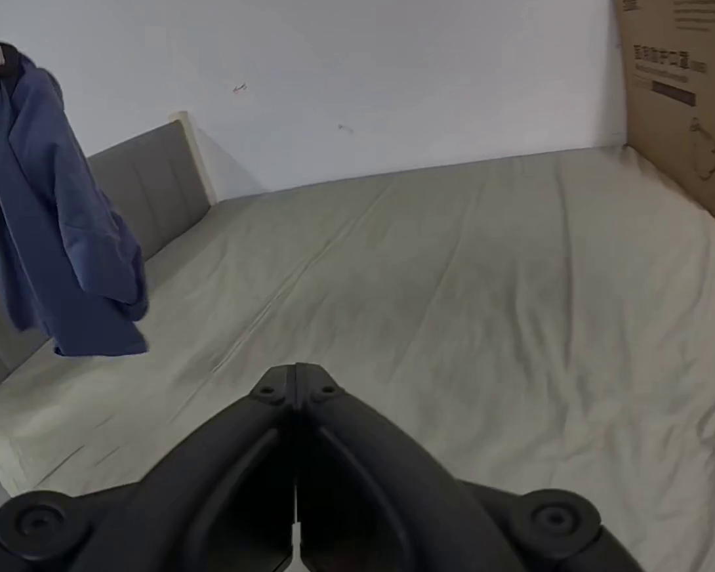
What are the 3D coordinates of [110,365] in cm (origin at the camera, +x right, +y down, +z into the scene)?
(-44.6, 16.9, 58.5)

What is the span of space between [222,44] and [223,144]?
1.225 feet

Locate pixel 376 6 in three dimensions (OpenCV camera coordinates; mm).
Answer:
(87, -799, 876)

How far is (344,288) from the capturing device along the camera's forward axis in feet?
2.201

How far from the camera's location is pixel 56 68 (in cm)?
113.6

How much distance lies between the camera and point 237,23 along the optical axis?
95.9cm

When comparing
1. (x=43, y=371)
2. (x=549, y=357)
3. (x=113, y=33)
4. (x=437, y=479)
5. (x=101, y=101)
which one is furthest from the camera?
(x=101, y=101)

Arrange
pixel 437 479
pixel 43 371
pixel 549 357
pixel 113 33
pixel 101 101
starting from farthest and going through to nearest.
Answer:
pixel 101 101, pixel 113 33, pixel 43 371, pixel 549 357, pixel 437 479

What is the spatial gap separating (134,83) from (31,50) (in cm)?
81.0

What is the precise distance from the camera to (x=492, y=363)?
0.461 m

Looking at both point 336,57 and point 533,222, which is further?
point 336,57

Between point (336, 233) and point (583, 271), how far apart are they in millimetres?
541

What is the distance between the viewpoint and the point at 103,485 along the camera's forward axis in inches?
14.52

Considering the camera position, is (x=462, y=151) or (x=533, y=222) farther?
(x=462, y=151)

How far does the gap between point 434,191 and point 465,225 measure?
23.1 cm

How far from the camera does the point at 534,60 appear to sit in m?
0.886

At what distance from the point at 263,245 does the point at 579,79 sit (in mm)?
1043

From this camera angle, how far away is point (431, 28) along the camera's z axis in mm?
891

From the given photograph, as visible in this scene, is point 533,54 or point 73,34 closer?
point 533,54

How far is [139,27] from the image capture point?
993 millimetres

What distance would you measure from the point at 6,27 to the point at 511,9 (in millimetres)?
2410

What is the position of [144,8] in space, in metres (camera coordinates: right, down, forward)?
(-0.766, -1.014, 0.945)

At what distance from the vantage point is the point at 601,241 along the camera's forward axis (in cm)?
60.3
